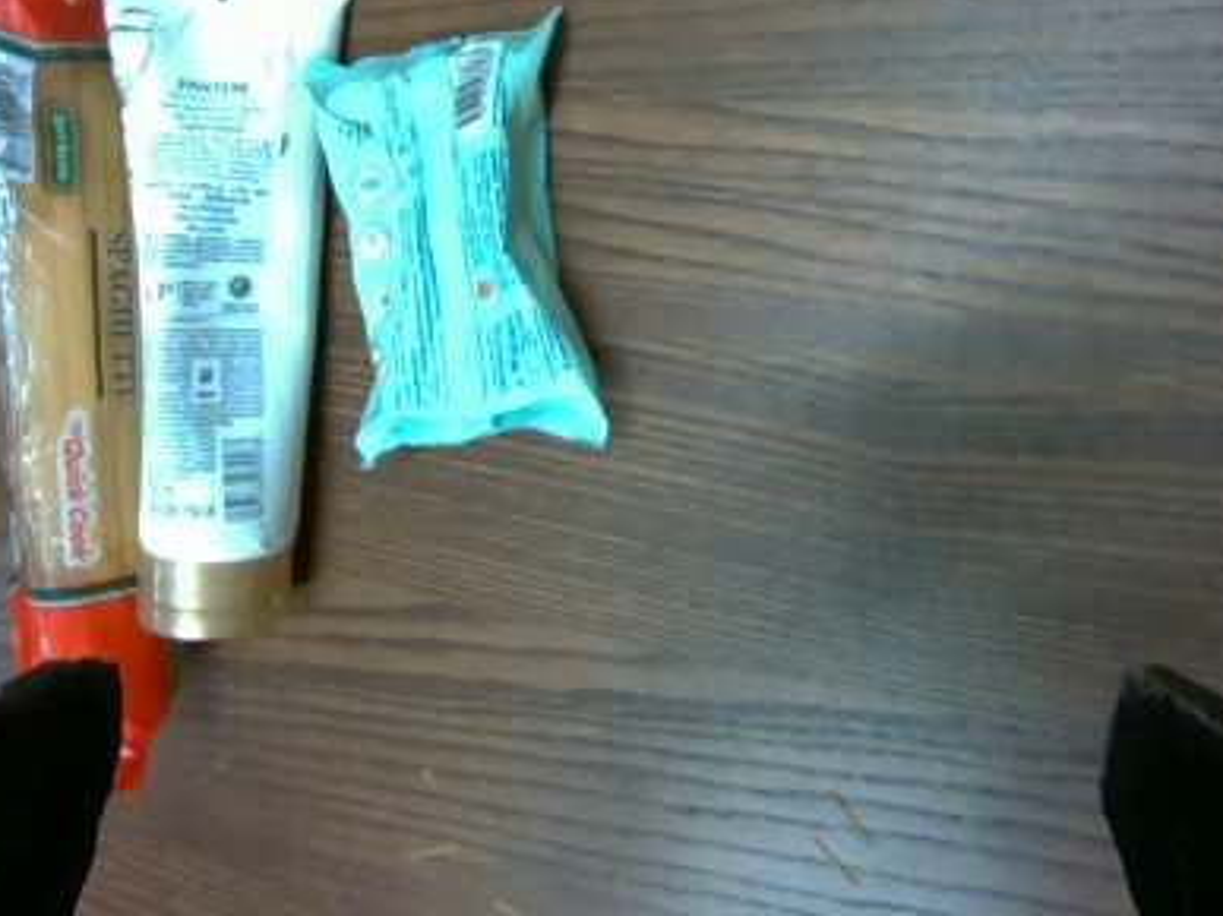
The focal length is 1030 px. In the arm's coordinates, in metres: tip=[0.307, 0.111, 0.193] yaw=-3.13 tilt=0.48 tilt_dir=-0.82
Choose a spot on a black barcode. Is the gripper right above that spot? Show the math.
Black barcode: pixel (238, 446)
Where the gripper would land: (852, 413)
Offset right in the image ≈ -0.183 m
Offset up in the image ≈ -0.016 m
Image right, in the arm's axes = (cos(yaw), sin(yaw)) = (cos(-3.13), sin(-3.13)) = (-1.000, -0.012)
Image up, in the arm's axes = (-sin(yaw), cos(yaw)) = (0.012, -1.000)
Move = offset right × image right + offset up × image up = -0.183 × (-1.000, -0.012) + (-0.016) × (0.012, -1.000) = (0.183, 0.018) m
Target = tip + move = (0.307, 0.111) + (0.183, 0.018) = (0.490, 0.129) m
Length of the move = √(0.183² + 0.018²) = 0.184 m
Lined up (within 0.02 m)? 0.184 ≥ 0.02, so no
